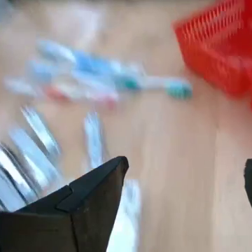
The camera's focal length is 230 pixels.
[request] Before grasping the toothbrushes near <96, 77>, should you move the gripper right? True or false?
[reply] False.
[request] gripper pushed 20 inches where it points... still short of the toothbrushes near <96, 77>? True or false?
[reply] False.
